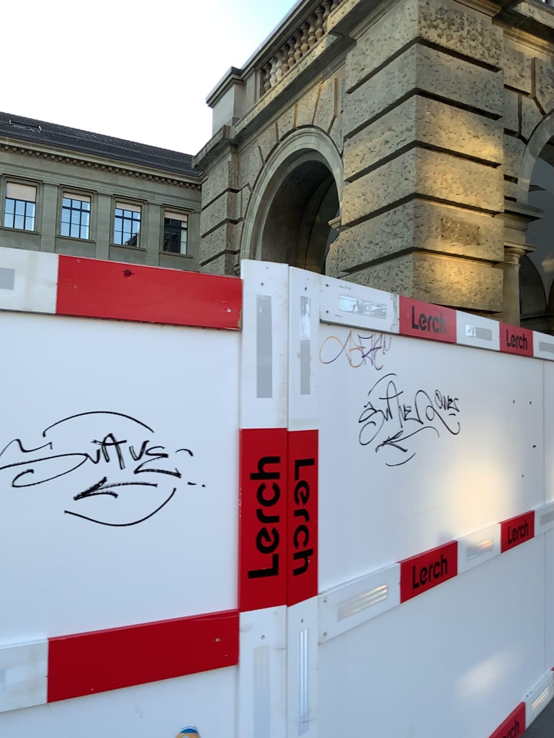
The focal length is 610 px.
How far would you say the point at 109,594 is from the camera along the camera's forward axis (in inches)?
61.1

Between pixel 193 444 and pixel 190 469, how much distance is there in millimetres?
71

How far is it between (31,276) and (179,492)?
68 centimetres

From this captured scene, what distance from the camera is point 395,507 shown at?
228 cm

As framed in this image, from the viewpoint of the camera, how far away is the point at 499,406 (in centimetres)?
304

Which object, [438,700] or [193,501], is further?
[438,700]

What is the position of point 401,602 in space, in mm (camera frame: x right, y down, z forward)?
(461, 891, 2258)

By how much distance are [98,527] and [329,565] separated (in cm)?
80

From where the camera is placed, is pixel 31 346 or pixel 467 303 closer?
pixel 31 346

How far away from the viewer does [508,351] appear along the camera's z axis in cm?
303

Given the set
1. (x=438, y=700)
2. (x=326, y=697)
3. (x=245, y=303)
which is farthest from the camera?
(x=438, y=700)

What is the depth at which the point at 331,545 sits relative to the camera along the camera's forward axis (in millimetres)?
1996

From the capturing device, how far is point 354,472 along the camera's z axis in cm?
208

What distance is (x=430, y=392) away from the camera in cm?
250

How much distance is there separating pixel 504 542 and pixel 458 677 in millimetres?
697

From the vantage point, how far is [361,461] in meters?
2.11

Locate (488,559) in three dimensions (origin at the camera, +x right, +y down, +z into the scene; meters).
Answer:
(1.01, 0.94, 2.92)

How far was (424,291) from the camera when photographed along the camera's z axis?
2.66 metres

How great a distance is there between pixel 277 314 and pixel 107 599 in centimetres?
89

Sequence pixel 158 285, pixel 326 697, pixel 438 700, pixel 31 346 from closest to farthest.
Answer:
pixel 31 346 < pixel 158 285 < pixel 326 697 < pixel 438 700

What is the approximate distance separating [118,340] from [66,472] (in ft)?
1.17

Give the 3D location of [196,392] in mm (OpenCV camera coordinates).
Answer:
(-220, 86, 1692)
